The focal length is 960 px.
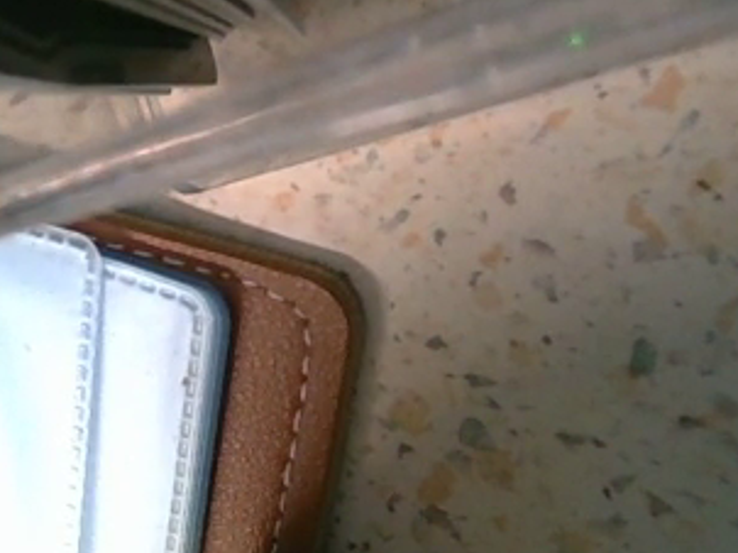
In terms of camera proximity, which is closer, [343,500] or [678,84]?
[678,84]

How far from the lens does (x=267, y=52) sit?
0.255ft

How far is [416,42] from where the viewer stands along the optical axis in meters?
0.074

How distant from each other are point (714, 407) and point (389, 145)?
1.29 inches

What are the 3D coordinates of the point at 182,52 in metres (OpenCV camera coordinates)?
(-0.014, -0.017, 0.072)

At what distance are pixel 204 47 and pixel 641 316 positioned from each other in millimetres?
41

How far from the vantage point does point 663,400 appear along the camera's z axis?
3.07 inches

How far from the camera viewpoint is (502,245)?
0.260 ft

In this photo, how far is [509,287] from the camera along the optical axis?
80 mm

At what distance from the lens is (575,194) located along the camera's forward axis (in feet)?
0.249

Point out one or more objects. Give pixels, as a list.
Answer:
- clear tray box [467,8]

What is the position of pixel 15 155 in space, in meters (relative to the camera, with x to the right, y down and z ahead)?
(-0.034, -0.012, 0.090)

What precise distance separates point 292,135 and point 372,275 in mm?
14

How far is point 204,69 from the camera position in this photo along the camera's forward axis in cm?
7.7

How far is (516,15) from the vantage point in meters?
0.071
